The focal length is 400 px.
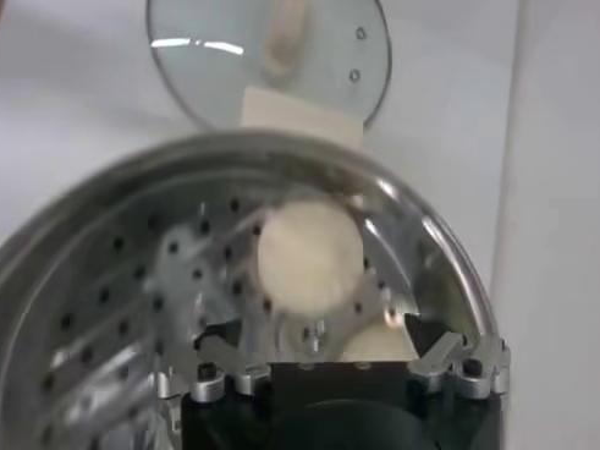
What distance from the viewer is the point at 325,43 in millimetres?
477

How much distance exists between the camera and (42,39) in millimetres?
389

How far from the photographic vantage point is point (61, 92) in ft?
1.277

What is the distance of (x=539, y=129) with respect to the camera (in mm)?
537

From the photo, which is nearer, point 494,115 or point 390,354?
point 390,354

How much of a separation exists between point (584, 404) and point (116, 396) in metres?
0.578

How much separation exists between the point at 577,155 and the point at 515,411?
0.344 meters

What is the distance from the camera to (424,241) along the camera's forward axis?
10.21 inches

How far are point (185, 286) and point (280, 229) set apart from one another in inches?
2.85

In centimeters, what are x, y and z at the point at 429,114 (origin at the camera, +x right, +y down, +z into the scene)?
(16.6, -14.2, 51.5)

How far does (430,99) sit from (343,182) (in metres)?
0.332

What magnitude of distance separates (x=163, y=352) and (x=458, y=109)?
46.8cm

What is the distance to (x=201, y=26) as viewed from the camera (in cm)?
43.6

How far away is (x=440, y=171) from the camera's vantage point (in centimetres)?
50.9

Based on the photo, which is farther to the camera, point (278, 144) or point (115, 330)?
point (115, 330)

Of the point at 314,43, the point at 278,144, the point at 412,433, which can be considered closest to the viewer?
the point at 412,433

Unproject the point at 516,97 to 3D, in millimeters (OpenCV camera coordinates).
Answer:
(304, -179, 560)

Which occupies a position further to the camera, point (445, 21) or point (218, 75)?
point (445, 21)

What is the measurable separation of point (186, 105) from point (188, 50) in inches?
2.38

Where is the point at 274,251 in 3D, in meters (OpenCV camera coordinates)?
(-0.016, 0.017, 0.257)

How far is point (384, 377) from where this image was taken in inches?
6.11

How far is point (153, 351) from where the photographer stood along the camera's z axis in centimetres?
25.1

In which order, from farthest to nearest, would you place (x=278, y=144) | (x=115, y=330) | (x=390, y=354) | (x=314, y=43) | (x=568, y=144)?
(x=568, y=144), (x=314, y=43), (x=390, y=354), (x=115, y=330), (x=278, y=144)
